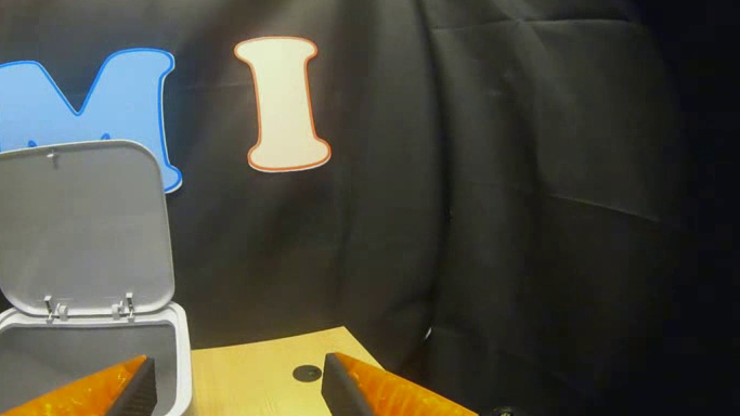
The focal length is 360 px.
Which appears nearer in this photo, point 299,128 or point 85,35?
point 85,35

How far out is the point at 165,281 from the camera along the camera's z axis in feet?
0.951

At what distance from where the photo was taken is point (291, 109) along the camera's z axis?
2.061 feet

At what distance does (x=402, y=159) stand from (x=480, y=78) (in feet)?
0.953

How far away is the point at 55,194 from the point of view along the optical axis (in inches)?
8.21

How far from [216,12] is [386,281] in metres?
0.744

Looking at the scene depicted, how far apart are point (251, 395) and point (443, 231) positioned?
0.597 m

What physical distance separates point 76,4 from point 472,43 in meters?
0.826

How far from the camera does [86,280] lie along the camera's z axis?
0.808 ft

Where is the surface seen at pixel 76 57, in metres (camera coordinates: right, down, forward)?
(-0.448, -0.300, 0.367)

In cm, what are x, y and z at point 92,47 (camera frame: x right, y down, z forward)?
(-42.5, -32.3, 38.1)

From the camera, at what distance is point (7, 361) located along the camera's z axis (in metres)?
0.164

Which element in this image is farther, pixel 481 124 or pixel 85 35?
pixel 481 124

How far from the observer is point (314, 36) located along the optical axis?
637mm

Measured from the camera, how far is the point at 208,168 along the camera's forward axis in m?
0.553

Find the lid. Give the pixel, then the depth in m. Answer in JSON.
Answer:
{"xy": [70, 225], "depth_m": 0.225}

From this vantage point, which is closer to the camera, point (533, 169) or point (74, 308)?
point (74, 308)

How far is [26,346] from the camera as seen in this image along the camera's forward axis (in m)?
0.202
